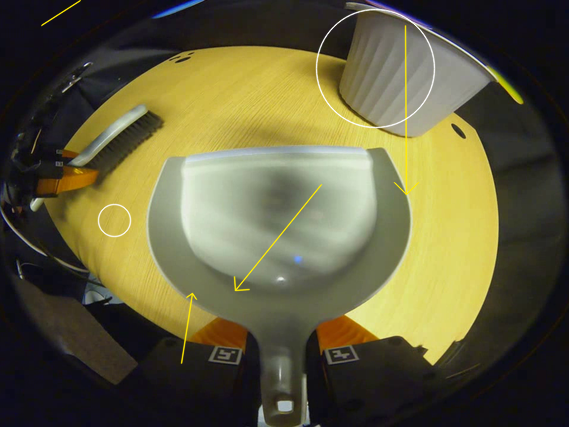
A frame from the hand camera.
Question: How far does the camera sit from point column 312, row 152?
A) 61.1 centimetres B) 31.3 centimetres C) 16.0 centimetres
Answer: C

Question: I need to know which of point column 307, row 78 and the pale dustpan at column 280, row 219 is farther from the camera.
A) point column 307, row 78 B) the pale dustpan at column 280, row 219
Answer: A

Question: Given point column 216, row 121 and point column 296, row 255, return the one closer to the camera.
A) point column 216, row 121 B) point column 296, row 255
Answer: B

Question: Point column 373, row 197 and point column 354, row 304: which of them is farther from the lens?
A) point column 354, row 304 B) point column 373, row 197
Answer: B

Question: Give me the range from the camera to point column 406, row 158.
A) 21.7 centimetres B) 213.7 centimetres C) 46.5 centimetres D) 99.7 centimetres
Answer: A

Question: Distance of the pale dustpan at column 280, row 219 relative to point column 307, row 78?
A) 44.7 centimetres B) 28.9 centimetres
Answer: B

